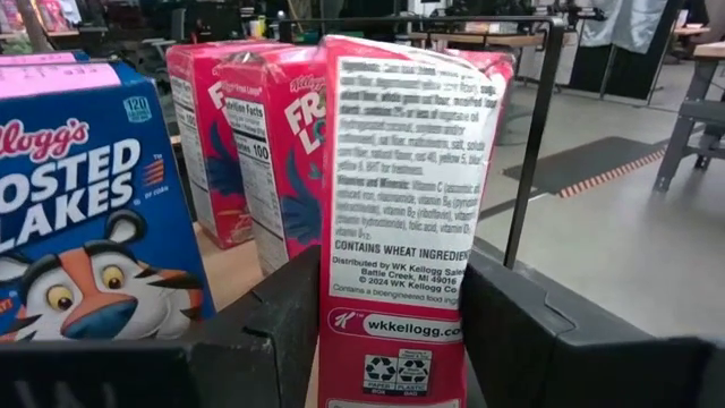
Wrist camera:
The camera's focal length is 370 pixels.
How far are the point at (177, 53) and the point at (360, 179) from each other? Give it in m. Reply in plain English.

Measured point to point, the point at (177, 53) and the point at (360, 179) are 0.177m apart.

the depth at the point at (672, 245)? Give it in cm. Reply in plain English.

The point at (672, 245) appears at a camera distance of 169.9cm.

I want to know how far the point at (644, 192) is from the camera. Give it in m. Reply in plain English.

The point at (644, 192) lies at roughly 2.175m from the camera.

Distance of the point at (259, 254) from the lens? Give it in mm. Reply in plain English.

The point at (259, 254) lies at roughly 208mm from the camera.

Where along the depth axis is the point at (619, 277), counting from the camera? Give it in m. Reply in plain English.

Looking through the camera, the point at (619, 277) is about 1.516m away.

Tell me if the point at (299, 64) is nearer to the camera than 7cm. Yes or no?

No.

